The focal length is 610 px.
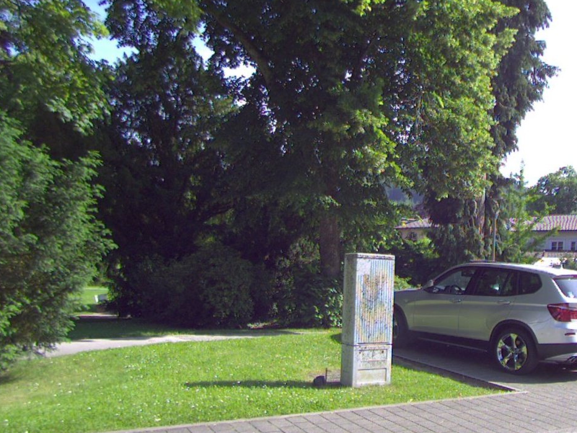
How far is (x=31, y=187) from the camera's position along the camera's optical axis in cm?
854

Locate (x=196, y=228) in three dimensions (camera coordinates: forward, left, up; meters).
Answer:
(27.06, 3.90, -0.54)

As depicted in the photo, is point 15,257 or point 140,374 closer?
point 140,374

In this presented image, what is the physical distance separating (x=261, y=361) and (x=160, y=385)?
1982mm

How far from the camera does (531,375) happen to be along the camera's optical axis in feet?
28.1

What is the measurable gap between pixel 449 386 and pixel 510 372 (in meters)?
1.81

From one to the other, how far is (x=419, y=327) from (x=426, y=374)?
102 inches

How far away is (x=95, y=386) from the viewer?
769 cm

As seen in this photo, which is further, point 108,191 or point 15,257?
point 108,191

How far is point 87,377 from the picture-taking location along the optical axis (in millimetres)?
8451

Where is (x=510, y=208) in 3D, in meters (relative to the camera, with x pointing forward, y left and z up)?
(35.69, -13.35, 0.51)

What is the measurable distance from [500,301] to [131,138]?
23069 millimetres

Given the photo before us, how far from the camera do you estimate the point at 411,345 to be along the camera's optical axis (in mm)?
11055

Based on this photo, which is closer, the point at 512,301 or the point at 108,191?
the point at 512,301

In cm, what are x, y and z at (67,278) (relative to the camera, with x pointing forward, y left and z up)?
(880, 302, -84)

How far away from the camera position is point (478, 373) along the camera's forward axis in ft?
27.9

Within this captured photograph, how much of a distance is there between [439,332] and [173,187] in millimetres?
19564

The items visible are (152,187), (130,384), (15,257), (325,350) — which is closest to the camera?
(130,384)

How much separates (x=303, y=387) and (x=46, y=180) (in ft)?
14.4

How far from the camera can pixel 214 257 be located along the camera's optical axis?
1935 centimetres

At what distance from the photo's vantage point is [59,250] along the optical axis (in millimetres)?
9001

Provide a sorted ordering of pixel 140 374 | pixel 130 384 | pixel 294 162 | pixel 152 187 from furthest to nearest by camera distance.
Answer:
pixel 152 187 → pixel 294 162 → pixel 140 374 → pixel 130 384

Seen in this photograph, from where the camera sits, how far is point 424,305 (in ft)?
34.6
